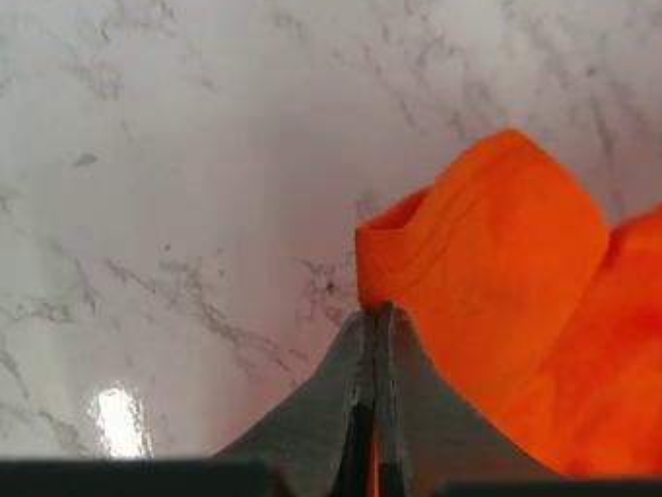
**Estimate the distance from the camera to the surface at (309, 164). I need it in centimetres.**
42.3

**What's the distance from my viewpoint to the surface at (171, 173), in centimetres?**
41.2

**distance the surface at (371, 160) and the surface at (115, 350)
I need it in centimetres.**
17.1

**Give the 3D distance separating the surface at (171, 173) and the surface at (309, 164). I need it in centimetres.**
7.4

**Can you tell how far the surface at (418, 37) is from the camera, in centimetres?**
43.5

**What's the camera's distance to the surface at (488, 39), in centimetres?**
44.1

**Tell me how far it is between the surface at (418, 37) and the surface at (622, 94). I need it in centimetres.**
13.2

